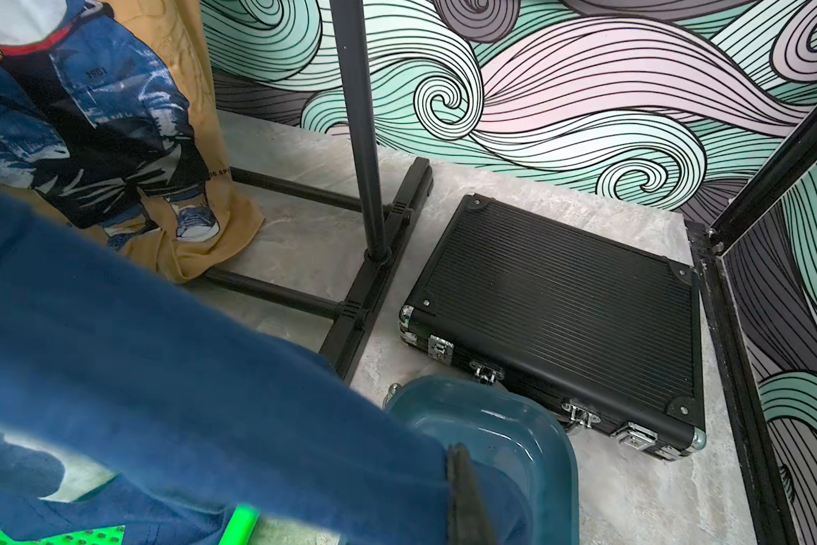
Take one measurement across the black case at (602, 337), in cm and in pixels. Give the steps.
True size: about 29.1 cm
Endpoints: (420, 275), (701, 371)
Size in the image = sqrt((701 - 420)^2 + (371 - 275)^2) = 297 px
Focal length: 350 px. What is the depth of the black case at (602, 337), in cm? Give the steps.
Distance from the camera = focal length * true size / size in the image = 350 * 29.1 / 297 = 34.3 cm
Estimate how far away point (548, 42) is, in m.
0.464
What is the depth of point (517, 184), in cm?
57.7
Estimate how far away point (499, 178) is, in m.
0.586
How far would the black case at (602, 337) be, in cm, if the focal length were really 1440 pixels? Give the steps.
Distance from the camera = focal length * true size / size in the image = 1440 * 29.1 / 297 = 141.1 cm
